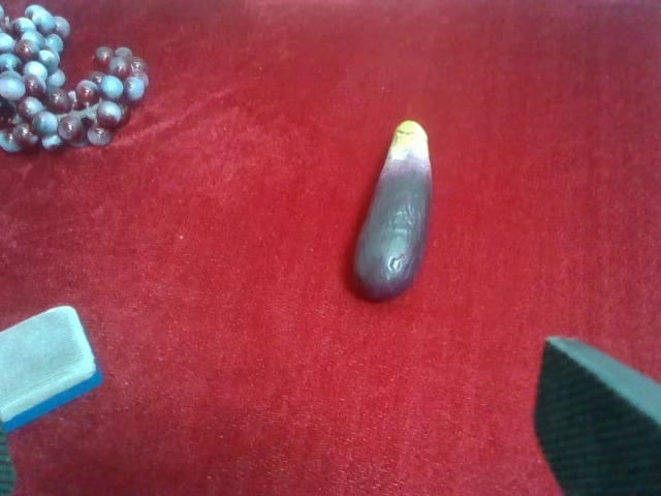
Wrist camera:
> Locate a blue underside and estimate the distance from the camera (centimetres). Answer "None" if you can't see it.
(54, 401), 38 cm
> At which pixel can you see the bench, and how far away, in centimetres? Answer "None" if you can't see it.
None
